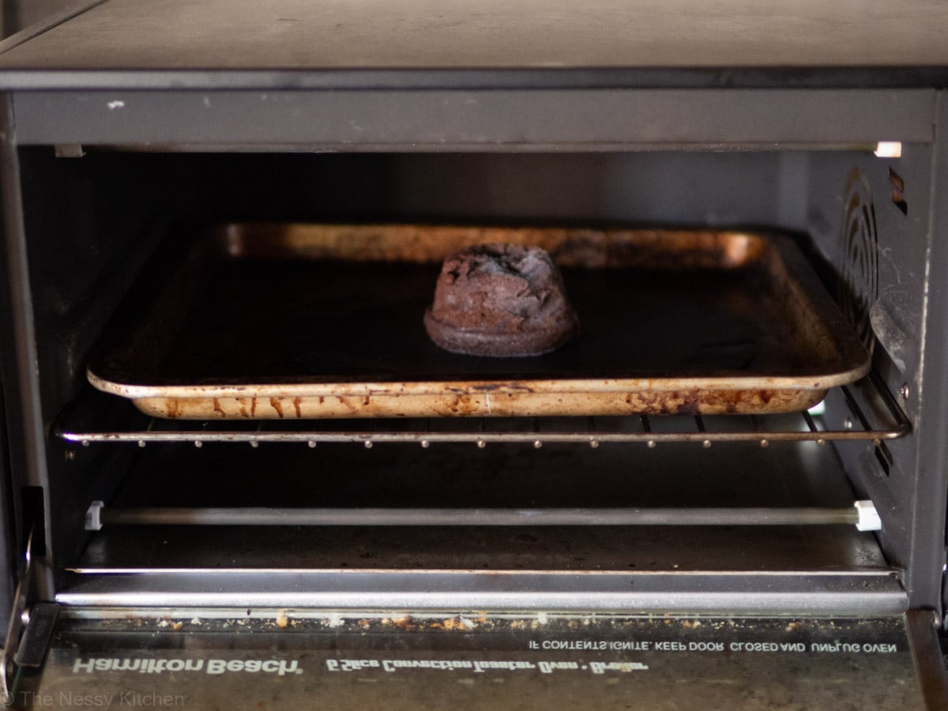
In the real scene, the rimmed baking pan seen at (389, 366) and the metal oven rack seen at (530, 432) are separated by 9.5cm, point to point.
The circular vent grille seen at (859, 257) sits 65.7cm from the camera.
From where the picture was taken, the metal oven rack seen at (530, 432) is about 59.8cm away.
